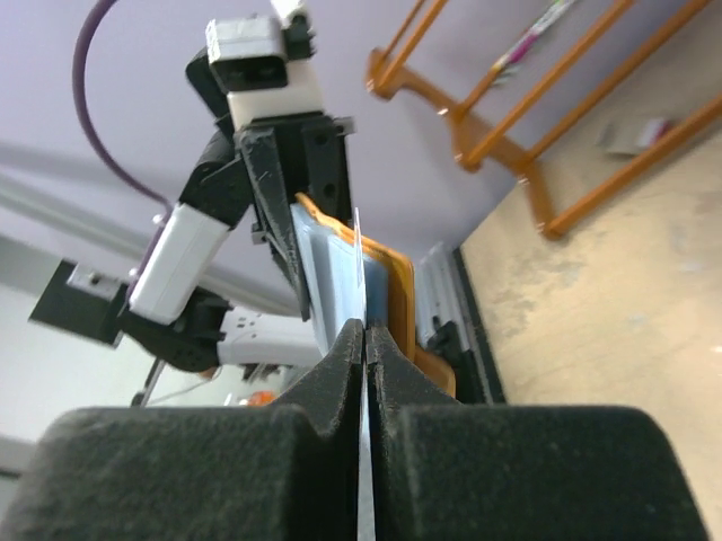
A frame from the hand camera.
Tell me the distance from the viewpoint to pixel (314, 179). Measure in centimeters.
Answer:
28.6
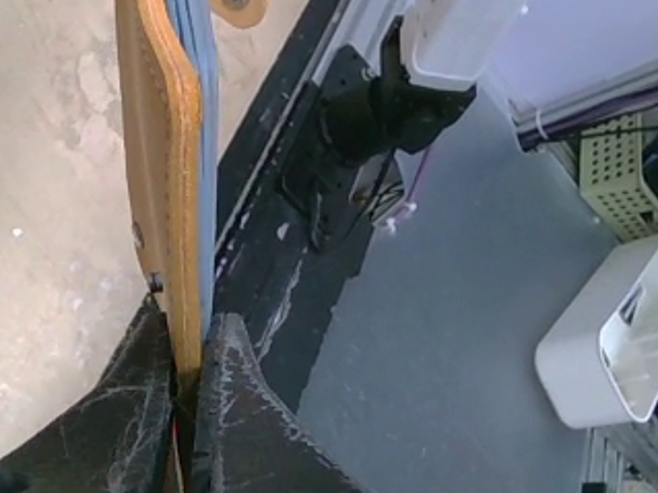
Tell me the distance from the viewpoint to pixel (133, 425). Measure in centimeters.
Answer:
9.1
